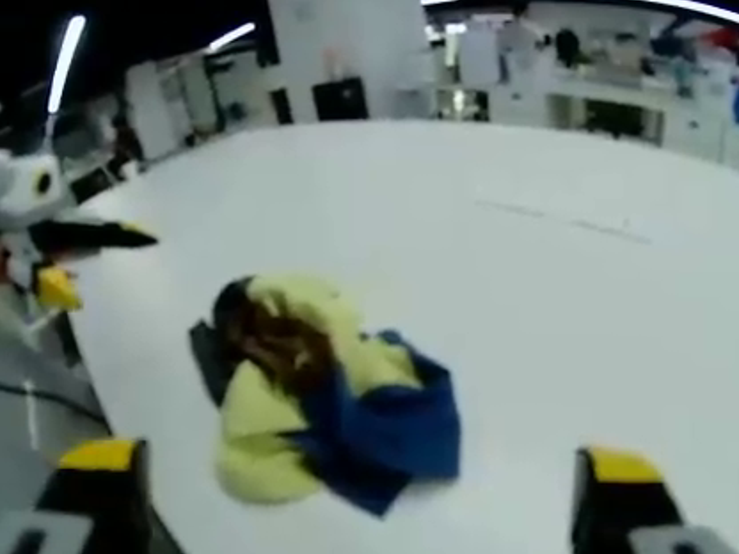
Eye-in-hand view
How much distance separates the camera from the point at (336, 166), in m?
Maybe 0.867 metres.
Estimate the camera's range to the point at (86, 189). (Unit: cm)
It's 361.9 centimetres away.
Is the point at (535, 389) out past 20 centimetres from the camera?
yes
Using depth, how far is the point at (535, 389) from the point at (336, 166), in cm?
It's about 73.0 centimetres.
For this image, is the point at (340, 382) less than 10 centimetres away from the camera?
no
